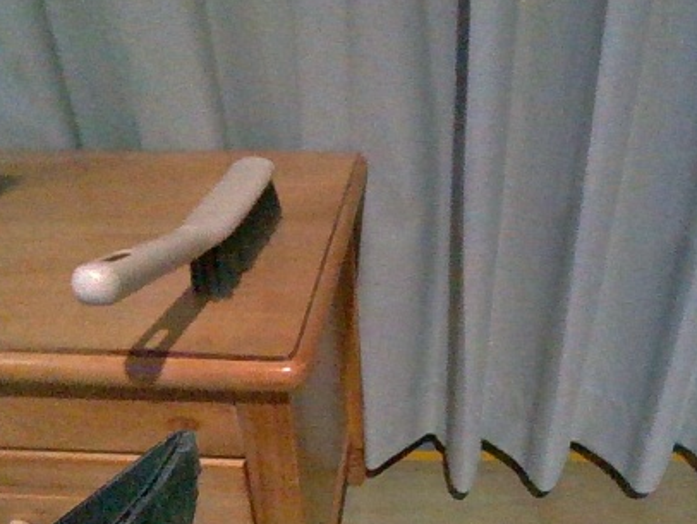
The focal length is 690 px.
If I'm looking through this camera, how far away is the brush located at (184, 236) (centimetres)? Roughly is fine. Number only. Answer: 47
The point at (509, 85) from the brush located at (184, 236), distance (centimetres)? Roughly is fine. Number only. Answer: 42
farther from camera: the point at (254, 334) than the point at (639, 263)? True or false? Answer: False
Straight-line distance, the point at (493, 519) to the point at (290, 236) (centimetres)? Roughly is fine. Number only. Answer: 62
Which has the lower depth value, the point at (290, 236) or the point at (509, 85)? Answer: point at (290, 236)
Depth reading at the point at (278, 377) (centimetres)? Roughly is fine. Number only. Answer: 45
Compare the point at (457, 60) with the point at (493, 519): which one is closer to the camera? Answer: point at (457, 60)
